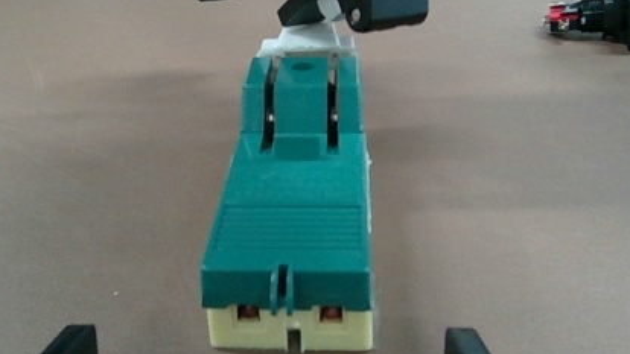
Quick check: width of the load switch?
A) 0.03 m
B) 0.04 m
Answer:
B
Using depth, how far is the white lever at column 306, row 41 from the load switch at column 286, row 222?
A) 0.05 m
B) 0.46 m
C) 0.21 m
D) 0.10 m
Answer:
D
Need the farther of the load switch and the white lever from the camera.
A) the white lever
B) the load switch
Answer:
A
